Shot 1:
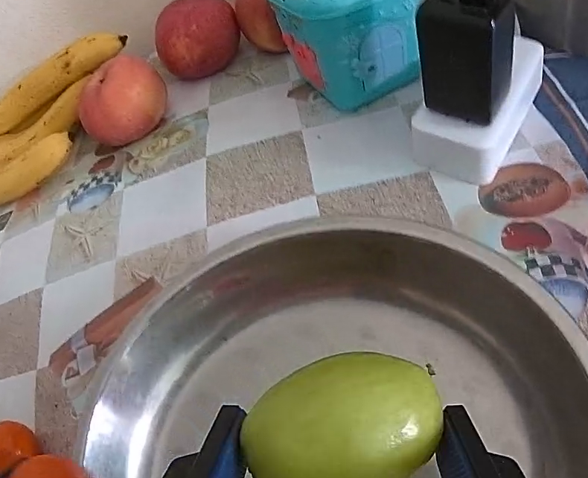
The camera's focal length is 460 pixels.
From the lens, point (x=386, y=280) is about 19.5 cm away.
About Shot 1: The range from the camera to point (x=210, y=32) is 33.1 cm.
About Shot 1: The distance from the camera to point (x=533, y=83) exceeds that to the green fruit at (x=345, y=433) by 14.9 cm.
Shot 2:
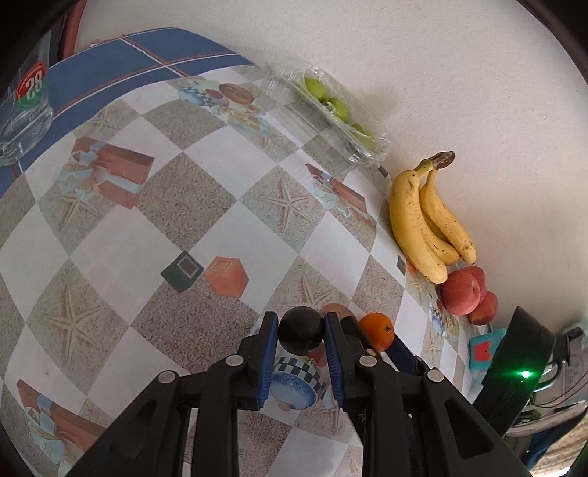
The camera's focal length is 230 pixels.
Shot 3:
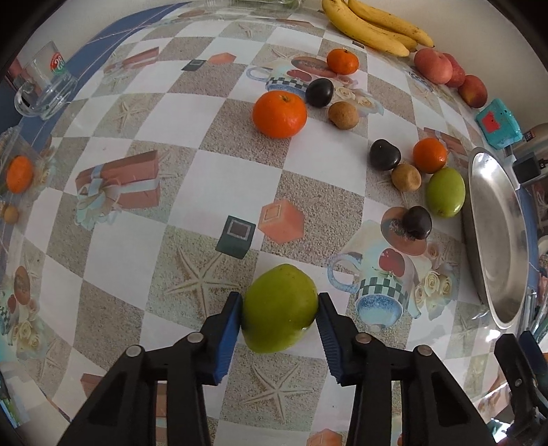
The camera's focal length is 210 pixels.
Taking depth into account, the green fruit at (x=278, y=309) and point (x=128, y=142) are 17.6 cm apart.
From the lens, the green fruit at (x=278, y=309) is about 9.3 cm away.
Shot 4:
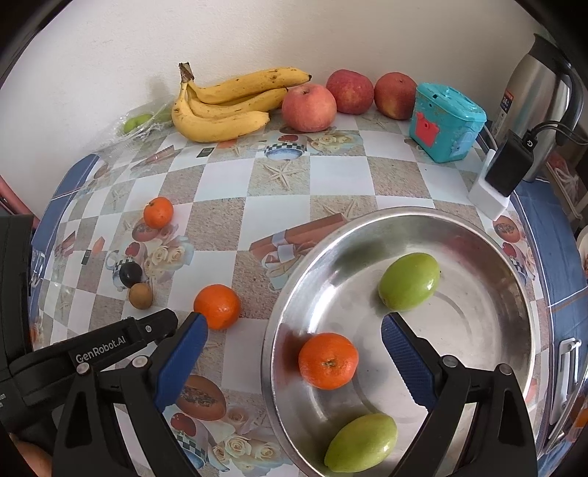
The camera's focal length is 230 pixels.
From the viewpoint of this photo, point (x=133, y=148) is 33.8 cm away.
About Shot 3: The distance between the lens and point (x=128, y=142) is 14.3 cm.
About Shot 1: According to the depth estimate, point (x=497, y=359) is 16.5 cm from the camera.
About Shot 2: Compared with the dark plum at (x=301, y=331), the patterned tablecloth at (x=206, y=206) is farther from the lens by 4.5 cm.
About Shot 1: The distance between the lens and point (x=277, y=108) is 31.1 cm.
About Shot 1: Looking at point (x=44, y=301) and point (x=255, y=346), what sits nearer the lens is point (x=255, y=346).
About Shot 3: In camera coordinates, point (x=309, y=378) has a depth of 11.3 cm.
